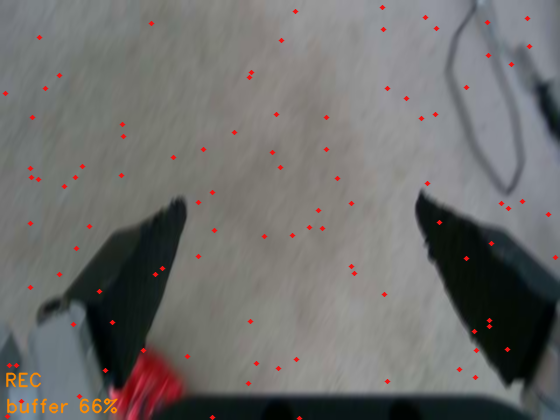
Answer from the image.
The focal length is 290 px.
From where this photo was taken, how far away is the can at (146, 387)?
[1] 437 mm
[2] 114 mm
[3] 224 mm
3
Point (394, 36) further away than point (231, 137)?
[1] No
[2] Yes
2
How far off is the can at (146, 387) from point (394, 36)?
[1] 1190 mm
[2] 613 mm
2
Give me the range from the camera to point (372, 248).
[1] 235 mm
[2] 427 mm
2
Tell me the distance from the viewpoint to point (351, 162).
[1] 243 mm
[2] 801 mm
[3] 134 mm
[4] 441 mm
4
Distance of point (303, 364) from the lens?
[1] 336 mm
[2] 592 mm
1
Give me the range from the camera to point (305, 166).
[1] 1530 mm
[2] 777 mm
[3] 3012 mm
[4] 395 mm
4
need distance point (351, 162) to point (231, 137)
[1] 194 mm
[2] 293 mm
1
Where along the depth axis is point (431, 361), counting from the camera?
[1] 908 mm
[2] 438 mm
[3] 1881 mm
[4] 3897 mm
2
